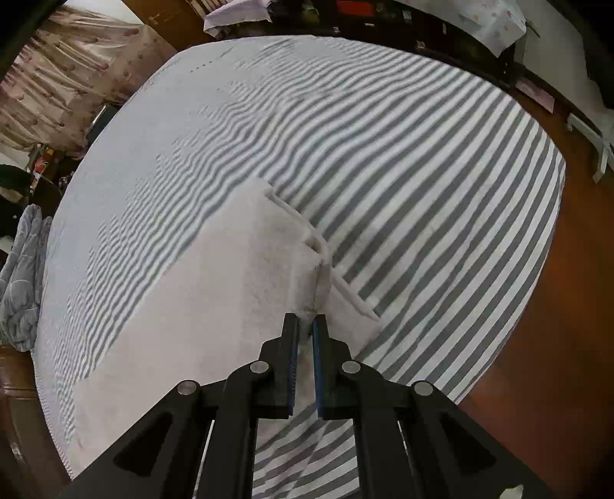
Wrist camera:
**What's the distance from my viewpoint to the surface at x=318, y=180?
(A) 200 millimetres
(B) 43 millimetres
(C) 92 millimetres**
(A)

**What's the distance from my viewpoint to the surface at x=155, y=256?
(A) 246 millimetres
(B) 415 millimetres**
(A)

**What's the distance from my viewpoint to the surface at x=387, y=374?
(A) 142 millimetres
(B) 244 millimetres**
(A)

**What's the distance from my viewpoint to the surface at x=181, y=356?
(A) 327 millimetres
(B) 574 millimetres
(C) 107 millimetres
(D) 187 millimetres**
(D)

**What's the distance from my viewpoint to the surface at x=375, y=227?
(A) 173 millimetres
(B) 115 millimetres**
(A)

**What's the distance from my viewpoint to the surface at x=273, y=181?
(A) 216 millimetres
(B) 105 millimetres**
(A)

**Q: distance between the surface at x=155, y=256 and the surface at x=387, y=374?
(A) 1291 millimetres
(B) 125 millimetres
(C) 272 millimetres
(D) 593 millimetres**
(C)

